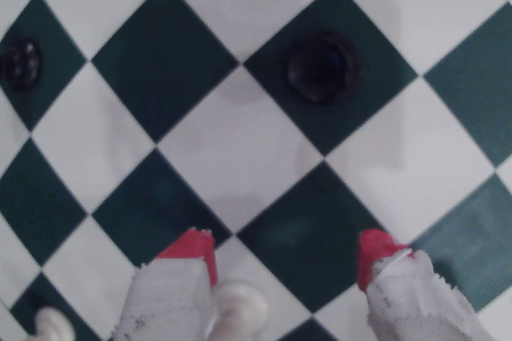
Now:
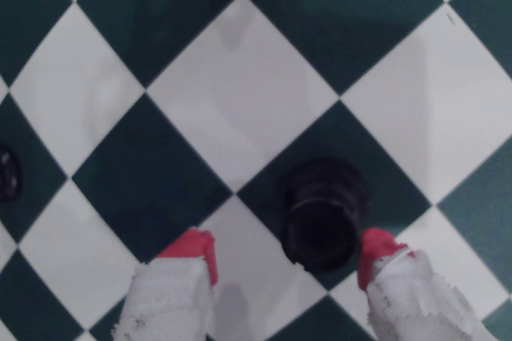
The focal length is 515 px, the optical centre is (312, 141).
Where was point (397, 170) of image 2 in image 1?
[387, 43]
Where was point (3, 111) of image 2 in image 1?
[31, 10]
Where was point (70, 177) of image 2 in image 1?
[90, 60]
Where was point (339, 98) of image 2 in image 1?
out of view
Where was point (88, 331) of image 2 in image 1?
[92, 215]
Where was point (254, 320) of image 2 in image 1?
[254, 189]
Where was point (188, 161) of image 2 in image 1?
[201, 37]
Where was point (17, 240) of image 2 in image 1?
[30, 128]
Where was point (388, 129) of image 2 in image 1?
[378, 8]
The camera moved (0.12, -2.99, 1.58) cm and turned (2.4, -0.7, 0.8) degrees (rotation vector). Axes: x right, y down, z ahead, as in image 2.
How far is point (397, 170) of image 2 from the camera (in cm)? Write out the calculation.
In image 1: (387, 43)
Lens distortion: small
Without the rotation = (387, 43) rotated by (-2.4, 0.7, -0.8) degrees = (392, 64)
Disparity in y = 64 - 170 = -106 px
Pixels from centre = 64 - 141 = -77 px
Depth = (focal length × move down - pixels from centre × move ahead) / disparity = (515 × (-2.99) - (-77) × 1.58) / (-106) = (-1539.85 - (-121.66)) / (-106) = -1418.19 / (-106) = 13.4 cm
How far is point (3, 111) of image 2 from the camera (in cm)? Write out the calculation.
In image 1: (31, 10)
Lens distortion: too large to triangulate
Depth by eye ≈ 13.7 cm
